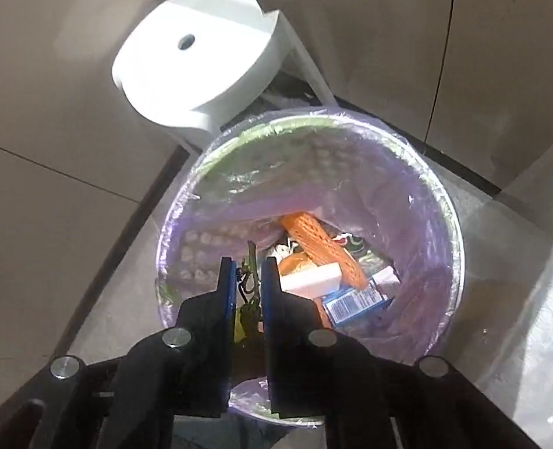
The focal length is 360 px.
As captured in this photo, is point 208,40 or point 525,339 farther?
point 208,40

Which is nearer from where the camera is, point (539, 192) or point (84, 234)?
point (539, 192)

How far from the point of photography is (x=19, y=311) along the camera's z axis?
0.737 m

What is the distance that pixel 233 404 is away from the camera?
0.280 metres

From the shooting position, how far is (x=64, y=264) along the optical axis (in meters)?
0.802

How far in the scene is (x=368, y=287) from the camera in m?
0.462

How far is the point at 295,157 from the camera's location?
33.3cm

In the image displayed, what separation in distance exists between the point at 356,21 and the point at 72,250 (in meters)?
0.809

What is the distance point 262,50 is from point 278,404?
1.634 ft

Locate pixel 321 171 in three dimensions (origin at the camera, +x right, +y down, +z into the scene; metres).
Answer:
(0.044, -0.052, 0.347)

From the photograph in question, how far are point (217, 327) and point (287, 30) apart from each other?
0.546m

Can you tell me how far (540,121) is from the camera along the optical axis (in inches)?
14.92

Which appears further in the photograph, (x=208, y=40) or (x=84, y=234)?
(x=84, y=234)

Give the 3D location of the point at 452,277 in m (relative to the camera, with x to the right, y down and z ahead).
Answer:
(0.136, 0.044, 0.254)

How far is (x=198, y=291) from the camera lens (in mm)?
361

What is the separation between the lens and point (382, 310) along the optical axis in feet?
1.490

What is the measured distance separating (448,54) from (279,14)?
263 millimetres

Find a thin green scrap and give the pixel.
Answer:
[249,262]

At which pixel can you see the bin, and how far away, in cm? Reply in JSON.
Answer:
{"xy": [454, 256], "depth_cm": 25.4}
